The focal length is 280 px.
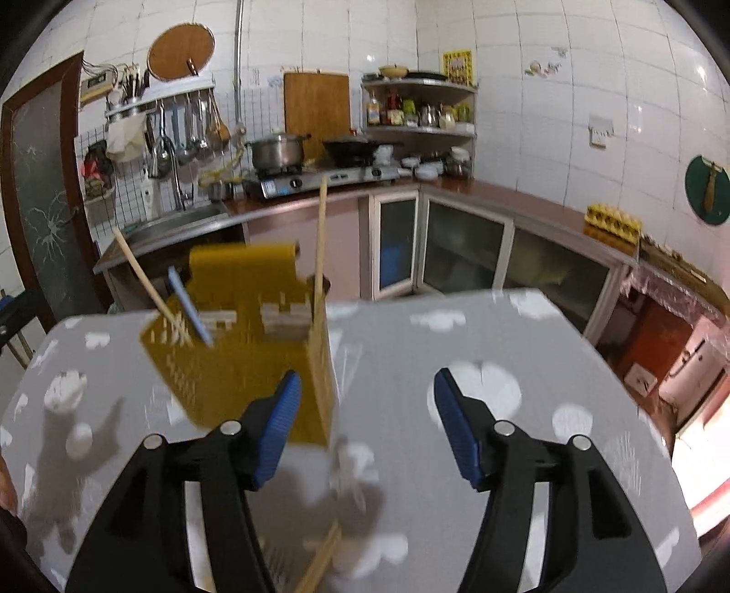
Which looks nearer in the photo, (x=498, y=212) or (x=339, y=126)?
(x=498, y=212)

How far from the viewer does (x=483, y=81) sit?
1.272 meters

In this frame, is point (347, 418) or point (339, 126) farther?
point (339, 126)

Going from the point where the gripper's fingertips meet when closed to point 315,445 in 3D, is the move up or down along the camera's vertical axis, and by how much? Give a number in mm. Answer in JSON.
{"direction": "down", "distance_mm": 99}

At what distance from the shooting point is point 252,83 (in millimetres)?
1090

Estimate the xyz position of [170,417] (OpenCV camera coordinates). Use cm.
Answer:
(-22.2, 13.4, 24.2)

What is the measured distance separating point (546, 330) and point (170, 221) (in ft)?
4.396

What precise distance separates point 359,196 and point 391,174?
0.231 metres

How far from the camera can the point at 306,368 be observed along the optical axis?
17.9 cm

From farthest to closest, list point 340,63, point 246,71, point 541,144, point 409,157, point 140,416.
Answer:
1. point 409,157
2. point 340,63
3. point 541,144
4. point 246,71
5. point 140,416

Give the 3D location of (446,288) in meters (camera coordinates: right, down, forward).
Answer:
(0.449, -0.064, 1.522)

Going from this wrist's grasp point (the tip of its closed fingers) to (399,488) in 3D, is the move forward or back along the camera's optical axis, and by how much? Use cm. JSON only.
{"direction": "forward", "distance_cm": 7.1}

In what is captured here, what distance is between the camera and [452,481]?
0.201 meters

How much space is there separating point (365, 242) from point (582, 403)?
48.25 inches

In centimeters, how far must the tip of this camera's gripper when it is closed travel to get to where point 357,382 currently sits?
18.3

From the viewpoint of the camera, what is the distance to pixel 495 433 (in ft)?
0.235

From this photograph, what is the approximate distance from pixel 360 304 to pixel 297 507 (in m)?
0.297

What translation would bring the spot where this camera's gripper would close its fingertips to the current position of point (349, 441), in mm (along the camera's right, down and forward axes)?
(-17, 98, 112)

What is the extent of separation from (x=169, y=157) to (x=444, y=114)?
156.5 cm

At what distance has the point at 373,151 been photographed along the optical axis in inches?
51.60

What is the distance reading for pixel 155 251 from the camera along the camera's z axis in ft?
2.710

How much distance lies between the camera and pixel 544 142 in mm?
1165

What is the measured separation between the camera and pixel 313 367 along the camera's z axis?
18.5 cm

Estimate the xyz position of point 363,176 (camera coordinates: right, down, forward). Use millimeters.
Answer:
(-13, -576, 1233)

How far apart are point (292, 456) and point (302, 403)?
0.075m

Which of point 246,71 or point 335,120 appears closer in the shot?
point 246,71

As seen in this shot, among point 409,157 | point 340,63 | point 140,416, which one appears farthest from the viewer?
point 409,157
